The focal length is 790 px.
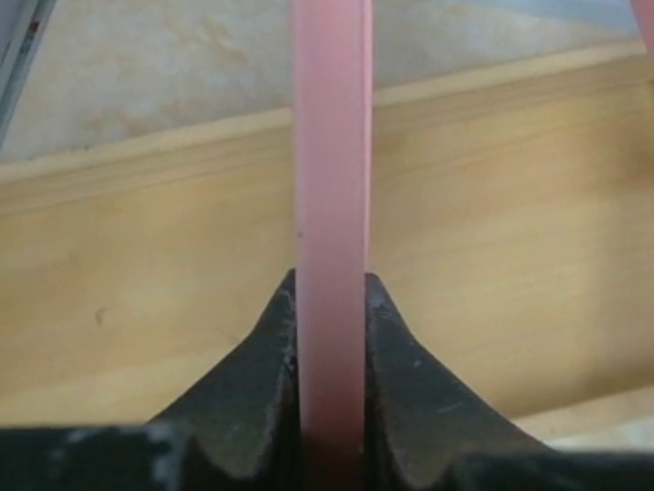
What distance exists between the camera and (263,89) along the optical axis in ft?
1.851

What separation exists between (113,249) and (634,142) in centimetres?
36.6

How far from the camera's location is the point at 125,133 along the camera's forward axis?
1.825 feet

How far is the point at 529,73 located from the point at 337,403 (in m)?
0.455

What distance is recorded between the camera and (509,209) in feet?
1.737

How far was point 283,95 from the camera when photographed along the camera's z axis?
56.2 centimetres

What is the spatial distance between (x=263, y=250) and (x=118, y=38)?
204 millimetres

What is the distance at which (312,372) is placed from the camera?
0.094m

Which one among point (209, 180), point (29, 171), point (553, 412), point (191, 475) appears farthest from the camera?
point (209, 180)

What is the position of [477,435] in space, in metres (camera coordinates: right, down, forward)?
(0.015, 0.019, 0.078)

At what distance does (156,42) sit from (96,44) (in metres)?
0.045

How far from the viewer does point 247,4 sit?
58.8 cm

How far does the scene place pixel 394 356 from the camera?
0.102m

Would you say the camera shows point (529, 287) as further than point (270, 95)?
No

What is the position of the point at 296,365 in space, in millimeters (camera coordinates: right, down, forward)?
(-4, 15, 98)

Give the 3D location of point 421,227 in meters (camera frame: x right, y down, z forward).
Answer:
(0.063, -0.013, 0.528)

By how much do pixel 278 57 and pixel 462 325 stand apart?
0.236m

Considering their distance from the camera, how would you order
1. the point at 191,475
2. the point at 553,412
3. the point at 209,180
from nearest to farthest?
the point at 191,475
the point at 553,412
the point at 209,180

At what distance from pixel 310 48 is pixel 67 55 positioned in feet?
1.788

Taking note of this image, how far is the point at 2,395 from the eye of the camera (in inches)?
19.79

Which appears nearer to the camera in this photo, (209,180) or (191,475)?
(191,475)

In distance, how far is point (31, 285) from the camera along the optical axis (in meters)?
0.522
